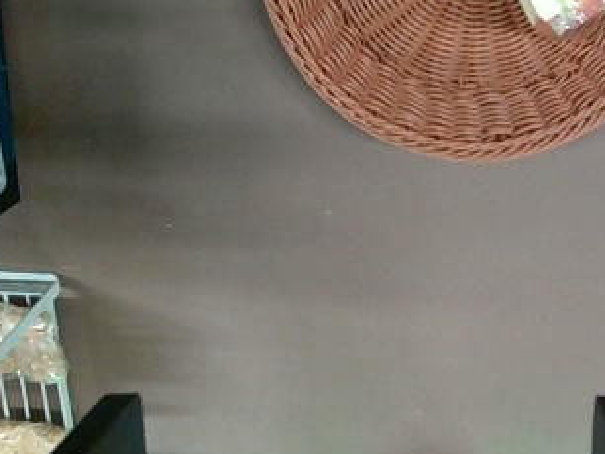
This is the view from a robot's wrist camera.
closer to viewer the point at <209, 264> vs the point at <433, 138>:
The point at <433, 138>.
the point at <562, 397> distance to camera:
0.68 metres.
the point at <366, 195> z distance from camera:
0.62 metres.
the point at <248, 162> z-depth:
0.62 metres.
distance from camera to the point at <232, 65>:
0.59 metres.
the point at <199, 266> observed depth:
0.68 metres.
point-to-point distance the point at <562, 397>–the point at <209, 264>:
0.34 metres.
